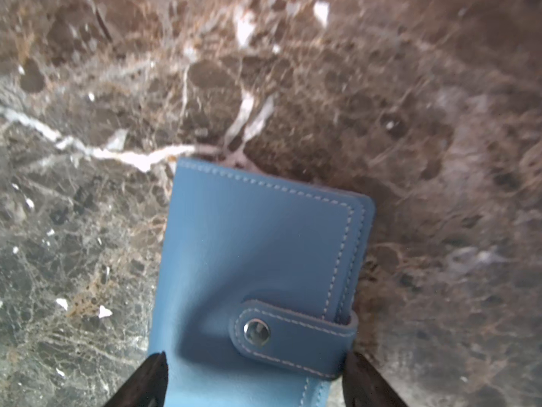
How far does the point at <121, 329> lie from the point of view of this shot? I need it in mm.
Answer: 126 millimetres
Which of these two is further from the camera: the point at <354, 367>, the point at <406, 350>?
Answer: the point at <406, 350>
The point at <476, 309> is how far from the camera? I need it in mm.
Answer: 99 millimetres
Looking at this photo, what's the depth of the point at <403, 368>? I need it in mm.
Answer: 104 millimetres
Tell me the distance from the camera to the point at <473, 346>. I need it in mm.
Answer: 100 millimetres
I want to know how far the point at <354, 367> is from the point at <406, 350>. I need it in mm.
Answer: 37 millimetres
Now find how far the point at <476, 309> is from the point at <473, 346>. I need it in mm.
Answer: 14 millimetres
